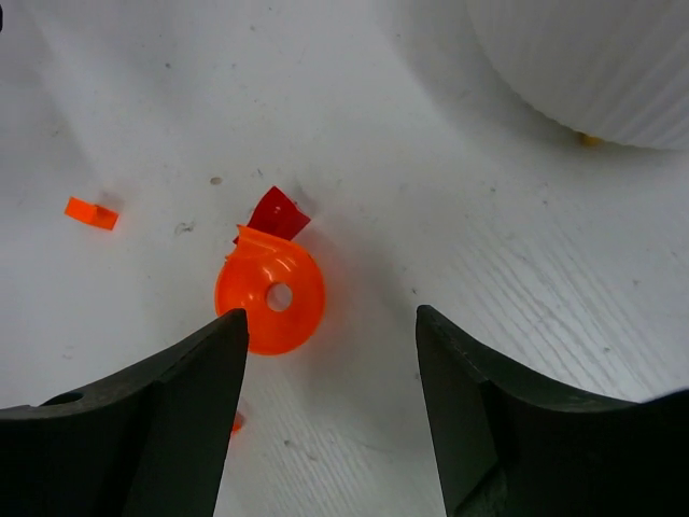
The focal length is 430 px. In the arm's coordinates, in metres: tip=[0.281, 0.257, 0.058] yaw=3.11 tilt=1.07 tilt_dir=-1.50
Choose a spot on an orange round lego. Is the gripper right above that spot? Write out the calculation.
Orange round lego: at (264, 261)
Spot straight below the gripper: (350, 320)
Offset right in the picture ~ -0.032 m
Offset up in the picture ~ 0.024 m
Picture right, in the arm's axes = (cos(yaw), sin(yaw)) = (cos(3.11), sin(3.11)) = (-1.000, 0.032)
Picture up, in the arm's axes = (-sin(yaw), cos(yaw)) = (-0.032, -1.000)
Move = offset right * picture right + offset up * picture up = -0.032 * (-1.000, 0.032) + 0.024 * (-0.032, -1.000) = (0.031, -0.025) m
New position = tip + move = (0.281, 0.257) + (0.031, -0.025) = (0.312, 0.232) m
Length of the move = sqrt(0.031**2 + (-0.025)**2) = 0.040 m
Lined up (within 0.02 m)? 0.040 >= 0.02, so no
